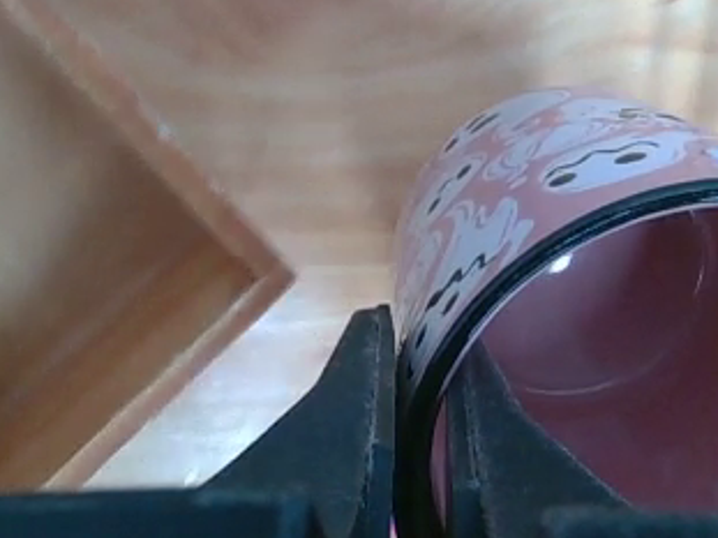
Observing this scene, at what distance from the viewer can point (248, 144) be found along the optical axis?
0.232m

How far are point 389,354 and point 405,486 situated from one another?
42 millimetres

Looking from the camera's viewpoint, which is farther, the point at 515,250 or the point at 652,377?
the point at 652,377

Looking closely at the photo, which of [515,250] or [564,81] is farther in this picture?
[564,81]

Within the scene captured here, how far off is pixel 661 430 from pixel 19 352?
0.486 ft

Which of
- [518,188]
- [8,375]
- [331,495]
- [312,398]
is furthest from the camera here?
[8,375]

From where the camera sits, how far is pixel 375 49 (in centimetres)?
23.8

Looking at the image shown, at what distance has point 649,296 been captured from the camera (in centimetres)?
18.9

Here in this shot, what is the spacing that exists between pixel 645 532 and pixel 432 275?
0.327ft

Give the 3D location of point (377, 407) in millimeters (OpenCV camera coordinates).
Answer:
(2, 15, 102)

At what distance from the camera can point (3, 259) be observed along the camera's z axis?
213 millimetres

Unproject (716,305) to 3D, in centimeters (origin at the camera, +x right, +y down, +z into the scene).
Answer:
(7.4, 0.8, 18.0)

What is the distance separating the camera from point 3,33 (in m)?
0.198

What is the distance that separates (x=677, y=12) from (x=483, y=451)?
0.745 ft

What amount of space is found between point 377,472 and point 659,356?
11.9 cm

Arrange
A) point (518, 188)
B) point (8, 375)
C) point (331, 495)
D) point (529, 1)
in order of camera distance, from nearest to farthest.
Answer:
point (331, 495) → point (518, 188) → point (8, 375) → point (529, 1)

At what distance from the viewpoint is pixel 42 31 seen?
0.525ft

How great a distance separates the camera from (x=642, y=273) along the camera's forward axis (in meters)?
0.189

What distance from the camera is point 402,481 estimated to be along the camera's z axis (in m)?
0.083

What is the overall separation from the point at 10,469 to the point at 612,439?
12.9 centimetres

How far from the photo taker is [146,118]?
0.172m

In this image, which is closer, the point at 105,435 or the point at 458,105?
the point at 105,435

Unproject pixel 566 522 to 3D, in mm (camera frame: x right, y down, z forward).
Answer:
(8, 9, 33)
